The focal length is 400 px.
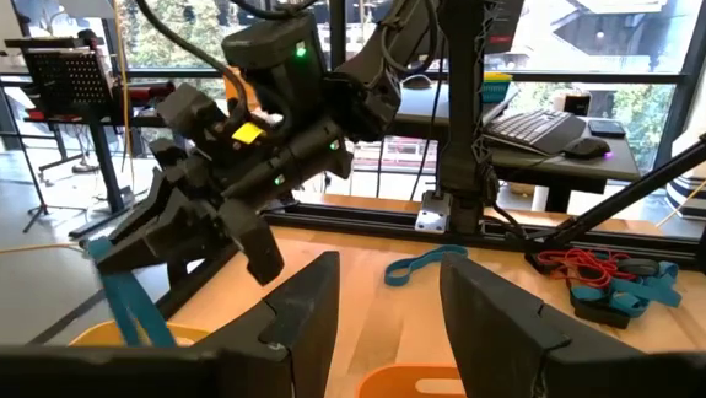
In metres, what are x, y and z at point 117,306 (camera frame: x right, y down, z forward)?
(-0.161, 0.074, 0.272)

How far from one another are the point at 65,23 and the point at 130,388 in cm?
403.7

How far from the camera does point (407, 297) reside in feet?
1.759

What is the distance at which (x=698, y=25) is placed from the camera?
278.0 centimetres

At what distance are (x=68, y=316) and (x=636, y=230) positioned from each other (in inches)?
86.27

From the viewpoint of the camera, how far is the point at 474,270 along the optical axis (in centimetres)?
9.1

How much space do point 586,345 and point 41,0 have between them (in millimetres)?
4116

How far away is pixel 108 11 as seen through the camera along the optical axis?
2744 millimetres

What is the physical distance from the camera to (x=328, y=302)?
8.4cm

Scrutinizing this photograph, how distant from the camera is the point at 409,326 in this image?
484 mm

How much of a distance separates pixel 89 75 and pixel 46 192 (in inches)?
68.41

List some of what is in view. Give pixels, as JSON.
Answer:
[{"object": "band", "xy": [133, 306]}]

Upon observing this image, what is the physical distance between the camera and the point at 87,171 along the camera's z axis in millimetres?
3454

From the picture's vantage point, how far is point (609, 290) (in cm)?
50.7

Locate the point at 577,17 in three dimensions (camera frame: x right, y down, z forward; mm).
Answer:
(1680, -1354, 2927)

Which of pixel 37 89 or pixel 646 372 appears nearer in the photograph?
pixel 646 372

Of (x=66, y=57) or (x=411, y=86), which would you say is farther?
(x=66, y=57)

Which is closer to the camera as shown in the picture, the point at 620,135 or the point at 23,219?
the point at 620,135
